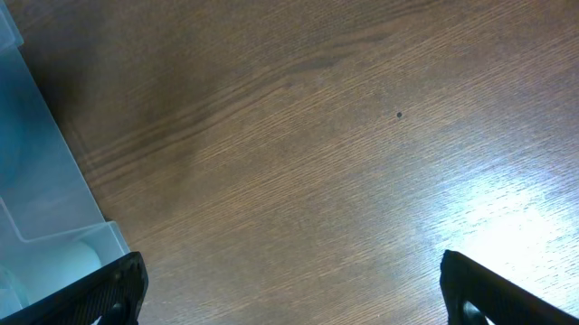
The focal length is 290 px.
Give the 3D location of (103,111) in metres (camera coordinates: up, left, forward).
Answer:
(0.051, 0.188, 0.300)

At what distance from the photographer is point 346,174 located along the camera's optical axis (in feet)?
0.922

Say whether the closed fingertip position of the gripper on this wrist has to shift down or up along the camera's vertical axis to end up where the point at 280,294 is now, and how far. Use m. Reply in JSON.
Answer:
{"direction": "down", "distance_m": 0.099}

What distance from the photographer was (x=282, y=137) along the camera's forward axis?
285mm

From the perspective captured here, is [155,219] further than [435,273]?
Yes

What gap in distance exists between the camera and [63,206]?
12.09 inches

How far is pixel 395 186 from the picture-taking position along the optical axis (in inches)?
10.93

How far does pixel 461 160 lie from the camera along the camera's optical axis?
10.67 inches

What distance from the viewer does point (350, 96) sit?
27.7cm

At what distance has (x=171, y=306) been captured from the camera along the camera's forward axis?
304 millimetres

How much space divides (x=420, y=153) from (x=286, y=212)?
13.8cm

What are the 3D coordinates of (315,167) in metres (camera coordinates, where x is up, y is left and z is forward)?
(-0.006, -0.027, 0.283)

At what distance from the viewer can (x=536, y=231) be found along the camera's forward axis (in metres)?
0.268

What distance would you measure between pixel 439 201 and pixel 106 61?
35.7cm

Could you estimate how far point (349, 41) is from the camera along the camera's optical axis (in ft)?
0.901

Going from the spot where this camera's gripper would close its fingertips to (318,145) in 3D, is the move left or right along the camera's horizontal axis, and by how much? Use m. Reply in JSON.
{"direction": "right", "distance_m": 0.031}

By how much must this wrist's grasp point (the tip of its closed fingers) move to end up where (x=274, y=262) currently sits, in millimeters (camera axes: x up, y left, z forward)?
(-66, 12, 197)

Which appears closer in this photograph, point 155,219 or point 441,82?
point 441,82

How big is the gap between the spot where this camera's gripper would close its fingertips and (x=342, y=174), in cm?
19.5

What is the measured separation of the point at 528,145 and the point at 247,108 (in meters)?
0.263

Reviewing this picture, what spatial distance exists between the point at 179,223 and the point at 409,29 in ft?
0.956

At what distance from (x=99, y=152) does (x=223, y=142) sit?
0.432ft

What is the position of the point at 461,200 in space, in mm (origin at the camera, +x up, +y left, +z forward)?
(-37, -164, 273)

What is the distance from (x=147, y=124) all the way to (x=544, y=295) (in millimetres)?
414
